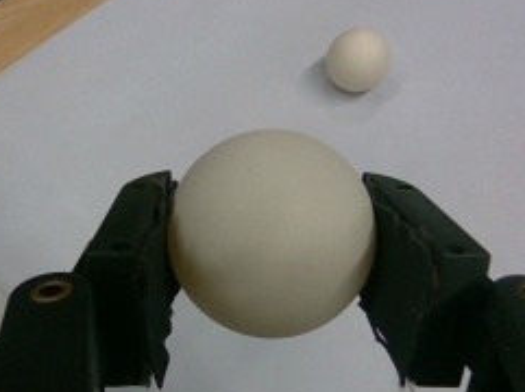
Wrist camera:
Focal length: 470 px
Question: In image pixel coordinates, with x growing rightward, does the small cream-white smooth ball at (358, 59) have a smaller x value than the smooth cream ball at (275, 245)?
Answer: No

Question: If the small cream-white smooth ball at (358, 59) were picked up and set down right beside the smooth cream ball at (275, 245), would it have moved mostly toward the camera or away from the camera?
Answer: Toward the camera

Question: First claim: the smooth cream ball at (275, 245) is closer to the camera than the small cream-white smooth ball at (358, 59). Second claim: the small cream-white smooth ball at (358, 59) is closer to the camera than the smooth cream ball at (275, 245). Which should be accepted, the first claim or the second claim?
Answer: The first claim

Question: Suppose someone at the camera is told the small cream-white smooth ball at (358, 59) is rightward of the smooth cream ball at (275, 245). Were they told the truth?
Answer: Yes

Question: If you rotated this photo by 180 degrees, would the small cream-white smooth ball at (358, 59) be the lower of the two, compared with the smooth cream ball at (275, 245)?
Answer: Yes

